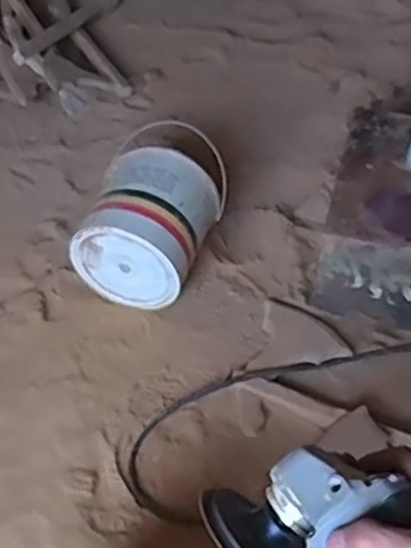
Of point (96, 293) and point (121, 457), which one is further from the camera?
point (96, 293)

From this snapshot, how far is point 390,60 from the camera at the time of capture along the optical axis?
1.599 m

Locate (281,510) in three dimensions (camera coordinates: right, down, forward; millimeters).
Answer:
(50, 156, 465)

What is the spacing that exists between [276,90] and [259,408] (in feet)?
2.436

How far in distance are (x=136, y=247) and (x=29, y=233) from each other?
284mm

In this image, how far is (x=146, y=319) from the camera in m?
1.110

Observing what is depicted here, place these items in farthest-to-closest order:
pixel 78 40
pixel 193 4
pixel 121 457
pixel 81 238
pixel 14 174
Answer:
pixel 193 4 > pixel 78 40 > pixel 14 174 > pixel 81 238 > pixel 121 457

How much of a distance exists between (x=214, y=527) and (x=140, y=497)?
1.549 feet

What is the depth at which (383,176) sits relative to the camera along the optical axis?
1.102 m

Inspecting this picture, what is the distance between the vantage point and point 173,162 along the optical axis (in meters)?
1.102

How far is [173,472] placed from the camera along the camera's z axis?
0.929 m

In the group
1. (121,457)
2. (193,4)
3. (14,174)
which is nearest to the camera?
(121,457)

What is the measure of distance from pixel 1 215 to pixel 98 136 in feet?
0.893

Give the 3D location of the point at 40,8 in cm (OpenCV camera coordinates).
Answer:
(-38.4, -61.5, 167.8)

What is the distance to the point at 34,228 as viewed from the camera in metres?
1.236

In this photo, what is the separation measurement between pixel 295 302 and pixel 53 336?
0.382m

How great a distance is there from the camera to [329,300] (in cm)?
111.7

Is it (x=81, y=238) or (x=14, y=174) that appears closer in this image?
(x=81, y=238)

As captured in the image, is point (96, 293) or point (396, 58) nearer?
point (96, 293)

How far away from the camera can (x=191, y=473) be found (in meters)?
0.928

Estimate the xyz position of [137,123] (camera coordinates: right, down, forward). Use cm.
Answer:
(-13.8, -29.9, 143.5)

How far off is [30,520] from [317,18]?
4.008ft

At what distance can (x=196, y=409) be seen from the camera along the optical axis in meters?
0.997
